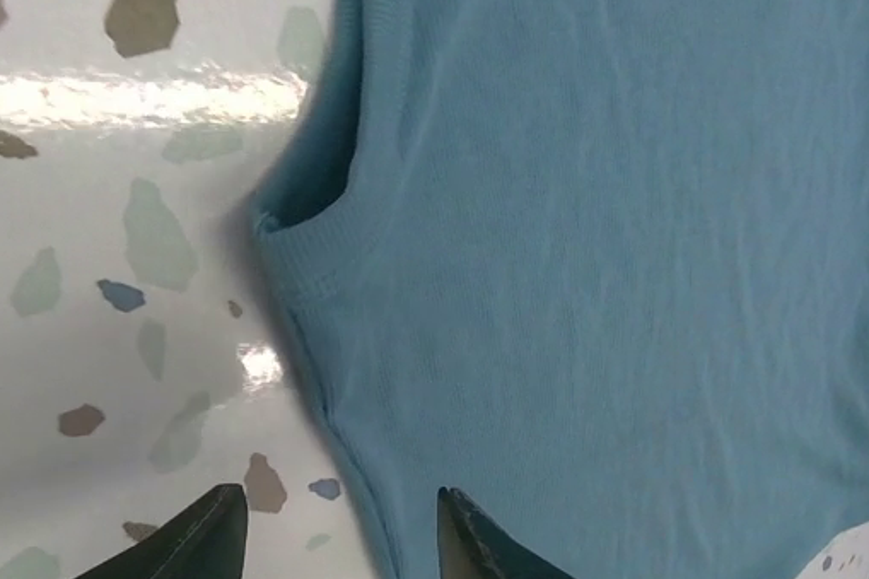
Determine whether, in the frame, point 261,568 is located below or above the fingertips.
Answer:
Below.
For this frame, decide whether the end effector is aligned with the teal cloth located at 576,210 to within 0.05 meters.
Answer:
No.
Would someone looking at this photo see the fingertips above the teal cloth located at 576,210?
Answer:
No.
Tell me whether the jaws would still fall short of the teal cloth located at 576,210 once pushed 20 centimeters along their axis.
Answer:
No.
